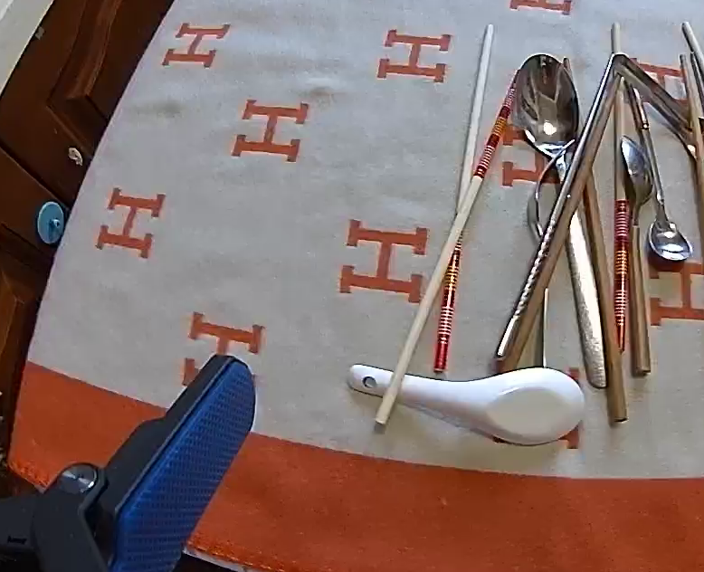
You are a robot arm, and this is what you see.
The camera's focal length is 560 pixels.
Tell me how far into the scene the spot at pixel (222, 288) sits, measured from the camera.
[A] 32.5 cm
[B] 18.0 cm
A

Tell me how far into the scene the spot at pixel (378, 440) sits, measured from the camera.
[A] 13.1 cm
[B] 61.3 cm
[C] 132.8 cm
[D] 28.3 cm
D

Tell me how far into the scene the spot at pixel (310, 128) sits, measured from the camera.
[A] 18.6 cm
[B] 35.0 cm
[C] 65.8 cm
B

Tell me how far into the scene the spot at pixel (602, 99) sits, measured from the camera.
[A] 18.7 cm
[B] 51.2 cm
[C] 31.0 cm
[D] 11.3 cm
C

Tell me how far into the scene the spot at pixel (133, 440) sits, measured from the camera.
[A] 43.6 cm
[B] 9.3 cm
[C] 4.3 cm
[D] 20.1 cm
B

Tell me how far into the scene the spot at pixel (534, 519) sits, measured from the camera.
[A] 15.6 cm
[B] 25.6 cm
[C] 9.5 cm
[D] 5.8 cm
B

Along the viewing direction, how far away is the spot at pixel (157, 435)?
[A] 6.1 cm
[B] 3.9 cm
[C] 9.4 cm
C

